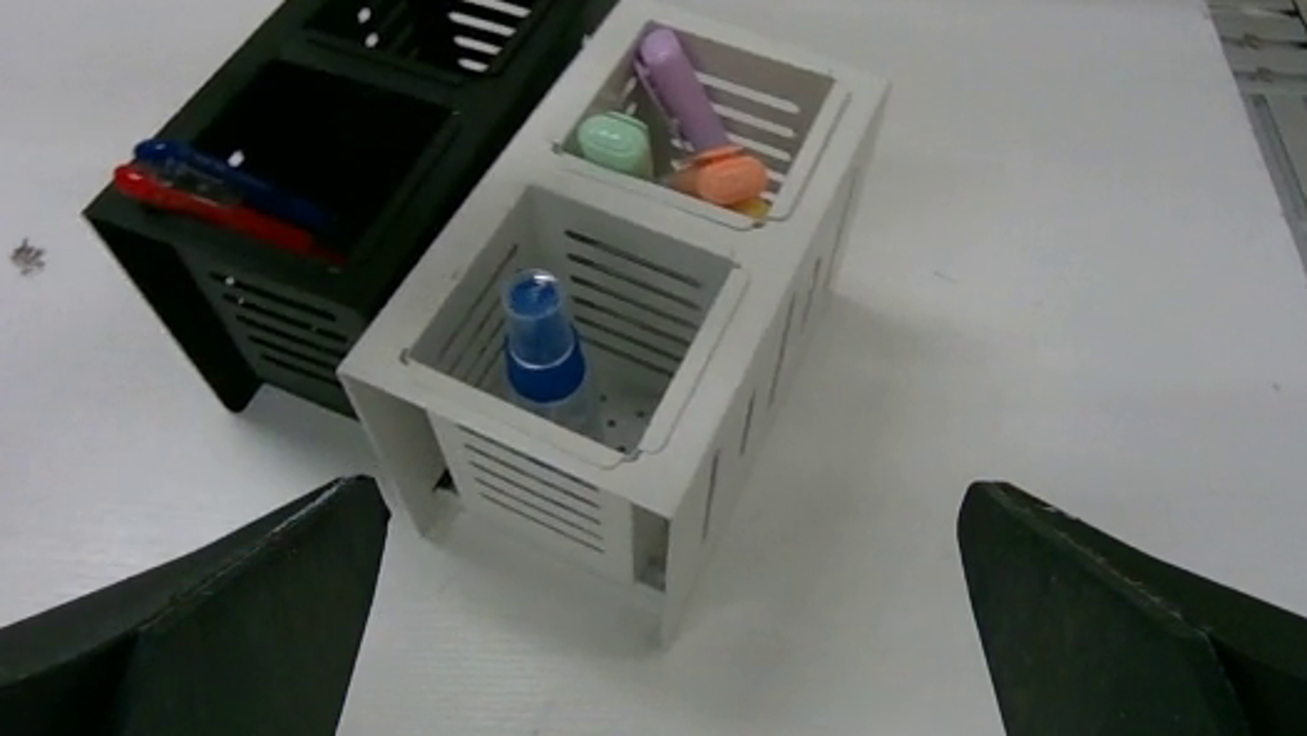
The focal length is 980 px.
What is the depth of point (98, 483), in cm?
39.5
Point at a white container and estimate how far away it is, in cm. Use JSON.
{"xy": [610, 230], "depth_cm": 31.3}
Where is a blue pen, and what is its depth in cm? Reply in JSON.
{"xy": [162, 155], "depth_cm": 31.3}
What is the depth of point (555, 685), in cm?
35.5
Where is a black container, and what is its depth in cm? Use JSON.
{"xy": [371, 100], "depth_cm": 34.2}
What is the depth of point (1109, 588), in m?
0.097
